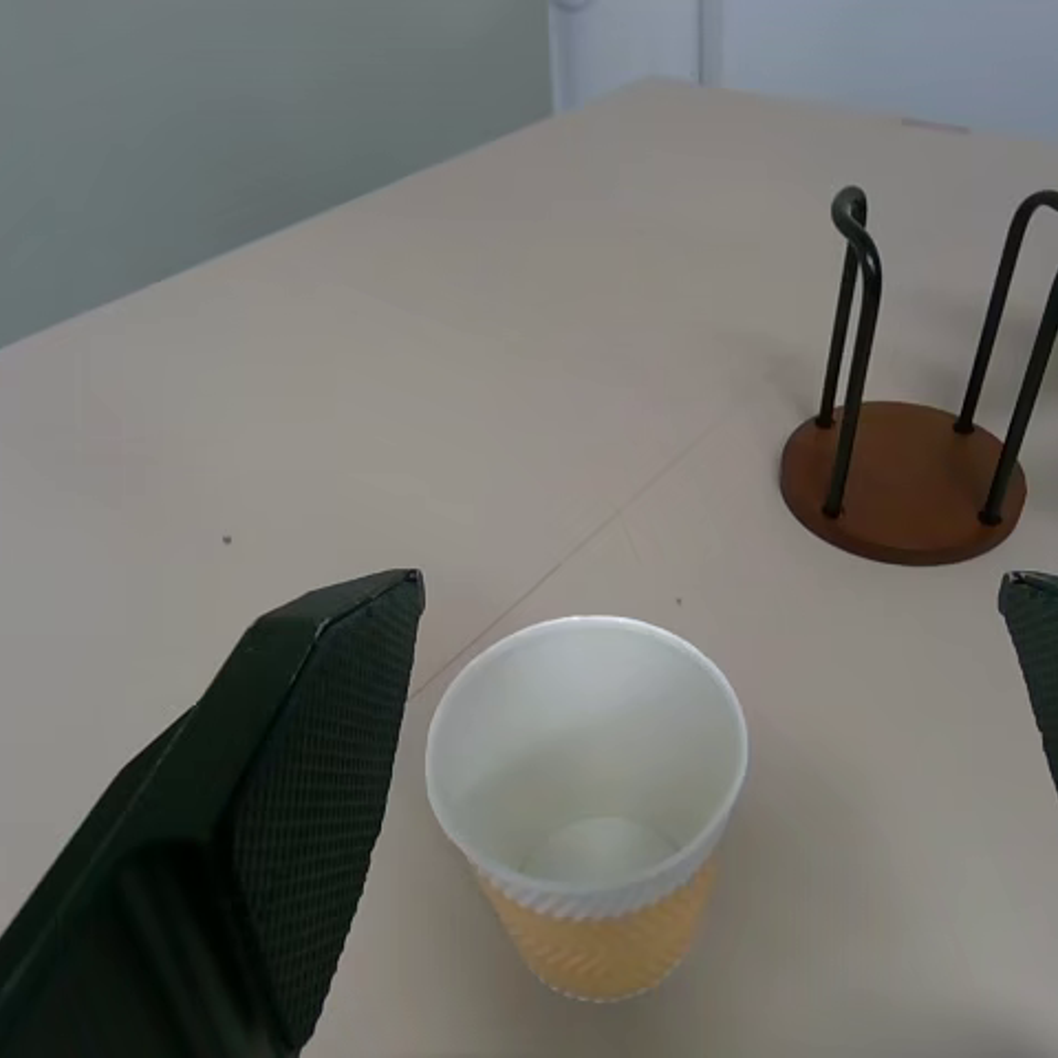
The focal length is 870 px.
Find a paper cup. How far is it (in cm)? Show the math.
Position in the image: (587, 743)
Edges: (525, 958), (626, 621)
Size in the image = sqrt((626 - 525)^2 + (958 - 621)^2) = 352 px
Actual size: about 9.1 cm
Distance from the camera = focal length * actual size / size in the image = 870 * 9.1 / 352 = 22.5 cm
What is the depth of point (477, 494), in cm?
40.5
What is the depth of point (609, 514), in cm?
38.9
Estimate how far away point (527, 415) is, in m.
0.449
